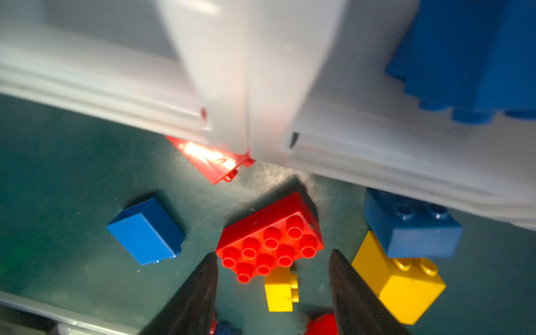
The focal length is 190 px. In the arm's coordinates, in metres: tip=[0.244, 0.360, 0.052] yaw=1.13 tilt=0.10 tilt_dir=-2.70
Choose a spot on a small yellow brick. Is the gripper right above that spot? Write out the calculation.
Small yellow brick: pixel (281, 290)
Spot straight below the gripper: (268, 235)
Offset right in the picture ~ 0.009 m
Offset up in the picture ~ -0.058 m
Picture right, in the arm's axes = (cos(yaw), sin(yaw)) = (cos(1.13), sin(1.13)) = (0.427, 0.904)
Picture up, in the arm's axes = (-sin(yaw), cos(yaw)) = (-0.904, 0.427)
Move = offset right * picture right + offset up * picture up = 0.009 * (0.427, 0.904) + (-0.058) * (-0.904, 0.427) = (0.056, -0.017) m
Goal = tip + move = (0.244, 0.360) + (0.056, -0.017) = (0.300, 0.343) m
Distance to move = sqrt(0.056**2 + (-0.017)**2) = 0.059 m
Lined up (within 0.02 m)? 0.059 >= 0.02, so no
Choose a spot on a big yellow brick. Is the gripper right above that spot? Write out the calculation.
Big yellow brick: pixel (397, 279)
Spot straight below the gripper: (268, 235)
Offset right in the picture ~ 0.074 m
Offset up in the picture ~ -0.018 m
Picture right, in the arm's axes = (cos(yaw), sin(yaw)) = (cos(1.13), sin(1.13)) = (0.427, 0.904)
Picture up, in the arm's axes = (-sin(yaw), cos(yaw)) = (-0.904, 0.427)
Move = offset right * picture right + offset up * picture up = 0.074 * (0.427, 0.904) + (-0.018) * (-0.904, 0.427) = (0.048, 0.059) m
Goal = tip + move = (0.244, 0.360) + (0.048, 0.059) = (0.292, 0.419) m
Distance to move = sqrt(0.048**2 + 0.059**2) = 0.076 m
Lined up (within 0.02 m)? 0.076 >= 0.02, so no
